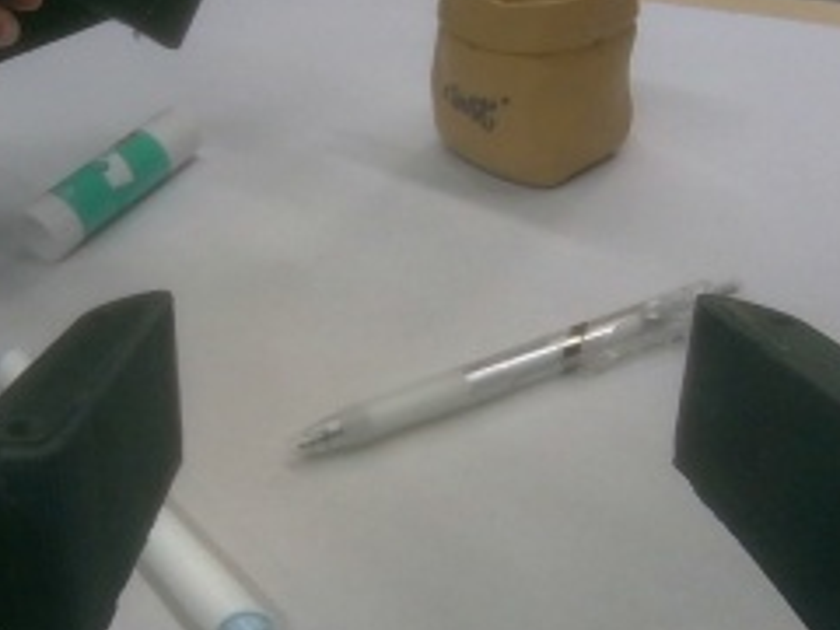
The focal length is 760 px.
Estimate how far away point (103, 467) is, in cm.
7.5
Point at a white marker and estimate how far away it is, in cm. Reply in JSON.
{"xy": [218, 610], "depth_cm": 17.6}
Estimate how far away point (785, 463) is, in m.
0.079
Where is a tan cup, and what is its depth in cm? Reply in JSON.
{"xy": [533, 103], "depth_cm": 29.0}
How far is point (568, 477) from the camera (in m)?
0.202
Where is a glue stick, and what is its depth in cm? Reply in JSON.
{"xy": [117, 180], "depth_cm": 33.5}
